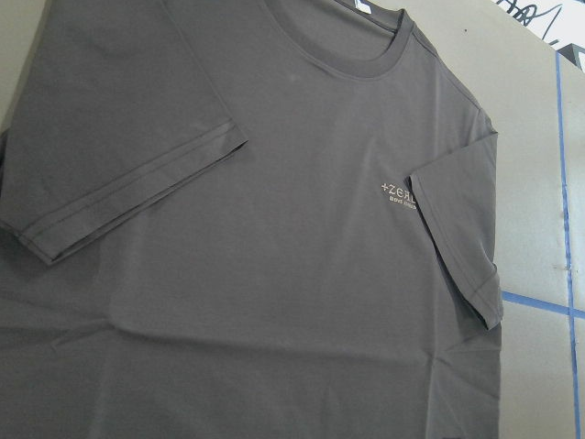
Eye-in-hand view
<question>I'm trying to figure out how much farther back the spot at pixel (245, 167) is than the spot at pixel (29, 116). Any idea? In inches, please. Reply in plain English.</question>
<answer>About 2.8 inches.</answer>
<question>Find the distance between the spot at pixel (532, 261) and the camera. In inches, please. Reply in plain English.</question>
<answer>20.7 inches.</answer>
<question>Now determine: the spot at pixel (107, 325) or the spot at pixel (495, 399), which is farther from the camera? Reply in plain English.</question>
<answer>I think the spot at pixel (495, 399).</answer>
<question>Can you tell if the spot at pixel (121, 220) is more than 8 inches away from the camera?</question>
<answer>Yes.</answer>
